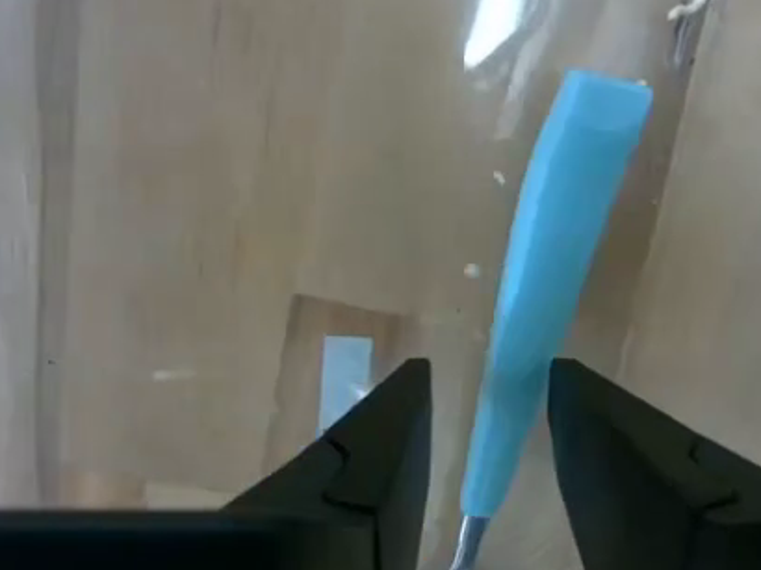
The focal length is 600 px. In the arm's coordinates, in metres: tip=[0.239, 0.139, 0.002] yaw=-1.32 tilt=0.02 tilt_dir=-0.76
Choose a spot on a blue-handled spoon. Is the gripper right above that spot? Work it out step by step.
Blue-handled spoon: pixel (544, 272)
Spot straight below the gripper: (493, 372)
Error right in the image ≈ 0.008 m
Error up in the image ≈ 0.021 m
Image right, in the arm's axes = (cos(yaw), sin(yaw)) = (cos(-1.32), sin(-1.32)) = (0.248, -0.969)
Image up, in the arm's axes = (-sin(yaw), cos(yaw)) = (0.969, 0.248)
Move = error right × image right + error up × image up = 0.008 × (0.248, -0.969) + 0.021 × (0.969, 0.248) = (0.022, -0.003) m
New position = tip + move = (0.239, 0.139) + (0.022, -0.003) = (0.261, 0.136) m
Length of the move = √(0.022² + (-0.003)²) = 0.022 m
Lined up (within 0.02 m)? 0.022 ≥ 0.02, so no
